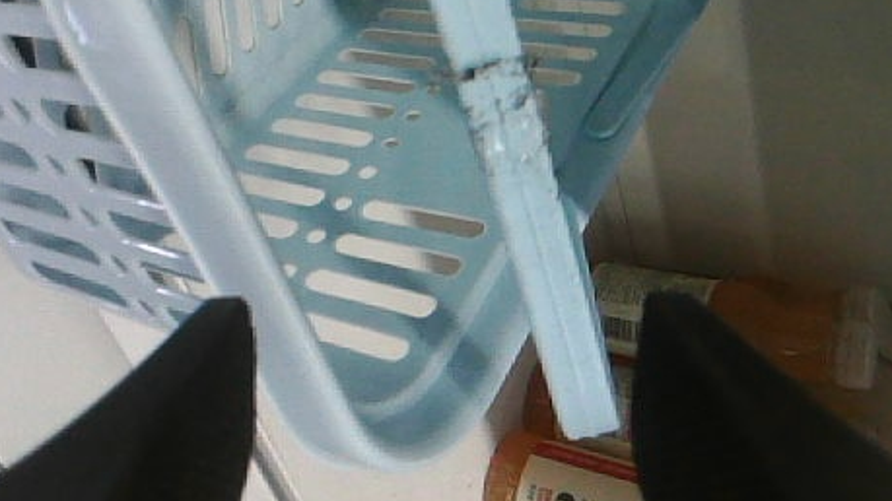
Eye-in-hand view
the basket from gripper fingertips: 301 mm.
